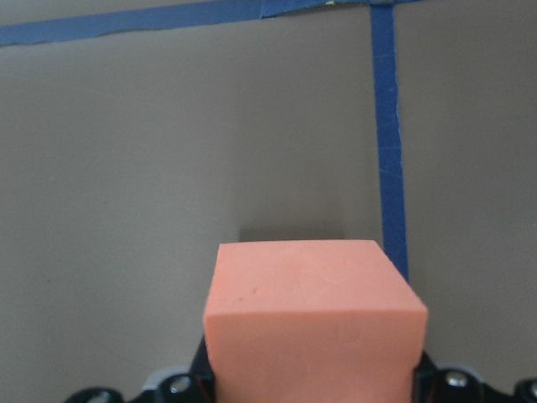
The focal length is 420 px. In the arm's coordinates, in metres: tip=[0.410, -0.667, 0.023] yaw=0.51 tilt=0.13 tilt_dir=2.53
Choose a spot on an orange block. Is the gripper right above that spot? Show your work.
Orange block: pixel (315, 321)
Where the gripper would land: (303, 339)
Gap right in the image ≈ 0.004 m
Gap up in the image ≈ 0.021 m
Image right, in the arm's axes = (cos(yaw), sin(yaw)) = (cos(0.51), sin(0.51)) = (0.873, 0.488)
Image up, in the arm's axes = (-sin(yaw), cos(yaw)) = (-0.488, 0.873)
Move = gap right * image right + gap up * image up = 0.004 * (0.873, 0.488) + 0.021 * (-0.488, 0.873) = (-0.007, 0.020) m
Target = tip + move = (0.410, -0.667) + (-0.007, 0.020) = (0.403, -0.647) m
Length of the move = sqrt((-0.007)^2 + 0.020^2) = 0.021 m
Lined up (within 0.02 m)? 0.021 >= 0.02, so no
